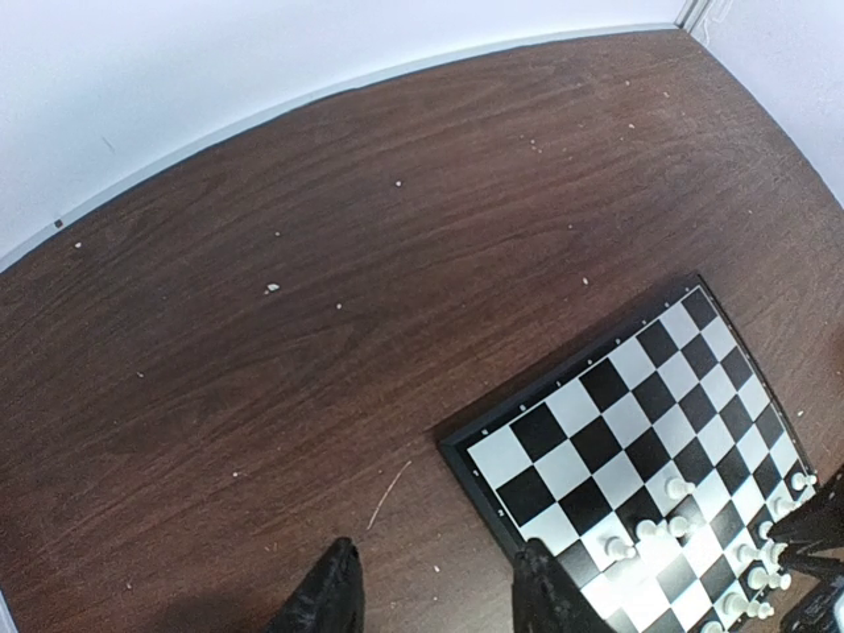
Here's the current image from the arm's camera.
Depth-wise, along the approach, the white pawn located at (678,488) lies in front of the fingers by 14.9 cm.
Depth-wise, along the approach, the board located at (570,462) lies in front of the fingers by 16.3 cm.
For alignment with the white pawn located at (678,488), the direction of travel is right.
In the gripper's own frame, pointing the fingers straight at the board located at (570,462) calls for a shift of 9.1 cm right and 11.5 cm down.
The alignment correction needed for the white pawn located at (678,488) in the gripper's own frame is 18.1 cm right and 13.9 cm down.
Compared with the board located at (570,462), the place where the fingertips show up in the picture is lower.
